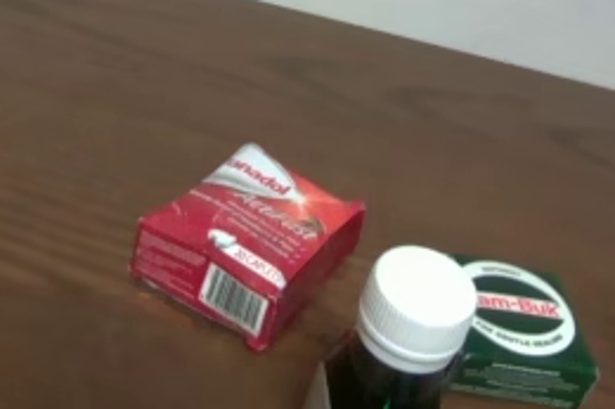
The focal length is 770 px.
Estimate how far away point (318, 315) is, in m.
0.346
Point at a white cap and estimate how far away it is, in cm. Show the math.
Location: (422, 291)
Endpoints: (388, 365), (442, 257)
Apparent span = √((442 − 388)² + (365 − 257)²) = 121 px
Physical span ≈ 3.4 cm
Depth = focal length × physical span / apparent span = 770 × 3.4 / 121 = 21.6 cm
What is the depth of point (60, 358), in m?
0.298
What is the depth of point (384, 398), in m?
0.208
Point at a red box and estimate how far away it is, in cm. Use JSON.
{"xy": [242, 244], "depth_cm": 31.8}
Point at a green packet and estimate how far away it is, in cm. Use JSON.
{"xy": [526, 355], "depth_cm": 31.5}
